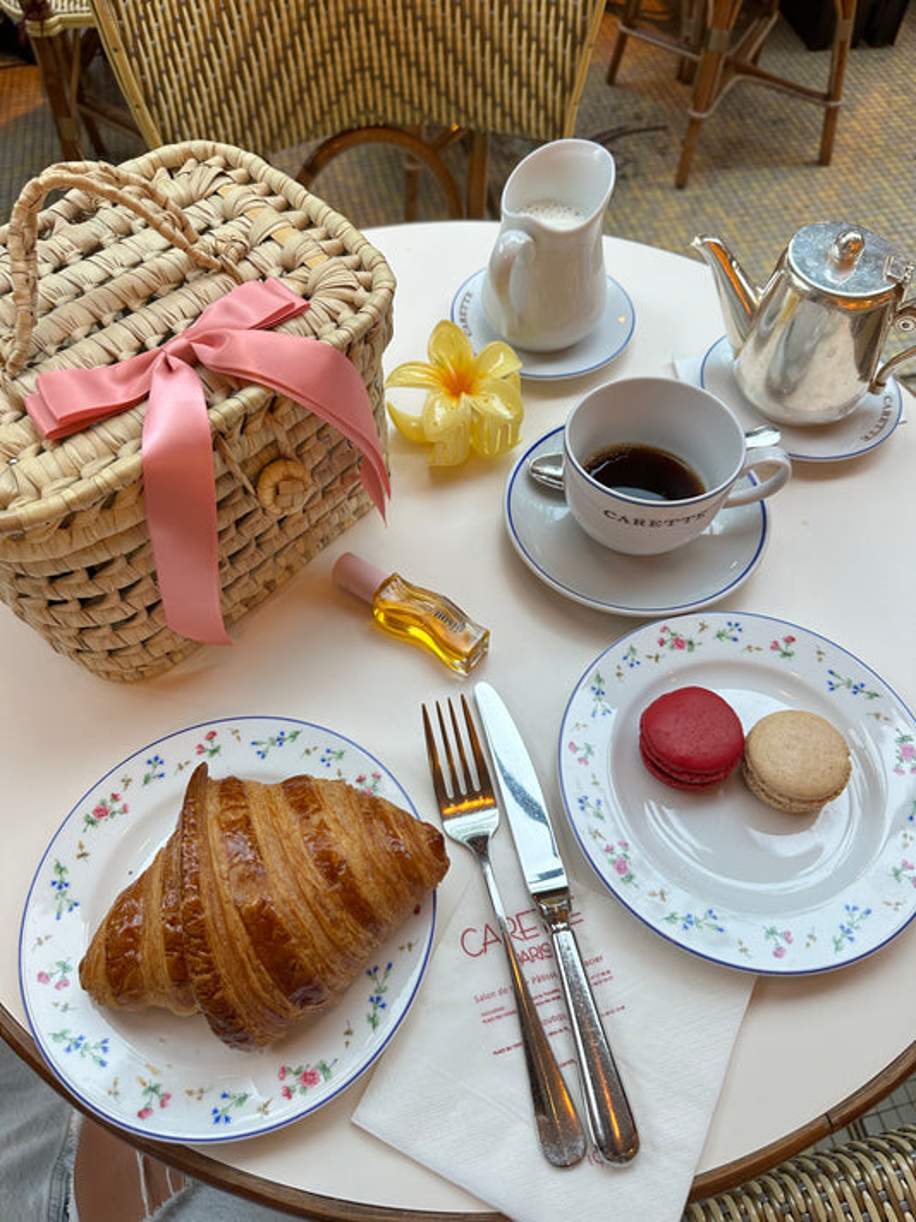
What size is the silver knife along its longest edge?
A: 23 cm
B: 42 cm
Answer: A
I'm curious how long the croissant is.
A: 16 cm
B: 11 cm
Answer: A
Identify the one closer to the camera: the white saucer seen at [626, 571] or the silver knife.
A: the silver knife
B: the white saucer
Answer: A
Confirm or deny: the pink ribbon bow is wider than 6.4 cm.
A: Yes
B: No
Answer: A
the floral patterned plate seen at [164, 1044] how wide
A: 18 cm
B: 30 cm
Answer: A
